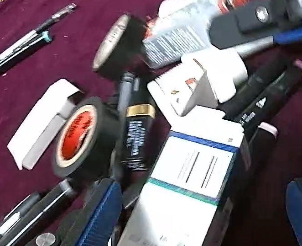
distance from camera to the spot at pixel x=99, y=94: 24.8 cm.
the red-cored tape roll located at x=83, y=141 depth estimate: 18.2 cm.
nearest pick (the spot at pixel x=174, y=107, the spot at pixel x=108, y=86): The spot at pixel x=174, y=107.
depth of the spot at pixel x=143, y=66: 21.1 cm.
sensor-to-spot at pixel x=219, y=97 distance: 17.0 cm.
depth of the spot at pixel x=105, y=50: 21.4 cm.
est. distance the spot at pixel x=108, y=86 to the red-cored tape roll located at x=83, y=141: 7.9 cm.
